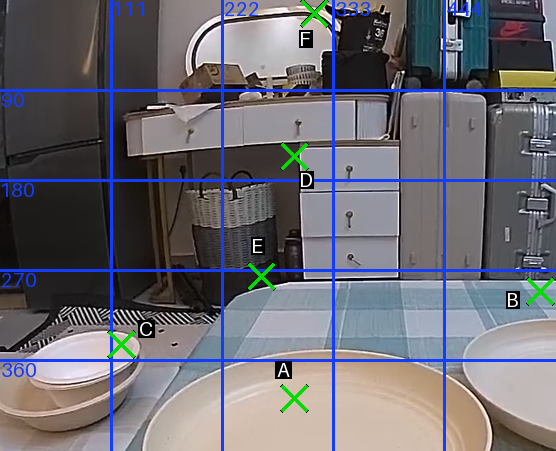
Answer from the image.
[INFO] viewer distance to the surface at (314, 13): 2.31 m
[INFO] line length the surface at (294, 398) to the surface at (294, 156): 1.98 m
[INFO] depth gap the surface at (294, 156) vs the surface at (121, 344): 1.65 m
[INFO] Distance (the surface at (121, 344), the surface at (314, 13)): 2.00 m
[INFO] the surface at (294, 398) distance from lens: 0.43 m
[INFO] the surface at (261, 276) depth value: 2.28 m
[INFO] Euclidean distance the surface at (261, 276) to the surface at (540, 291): 1.67 m
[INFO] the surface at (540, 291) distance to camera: 0.68 m
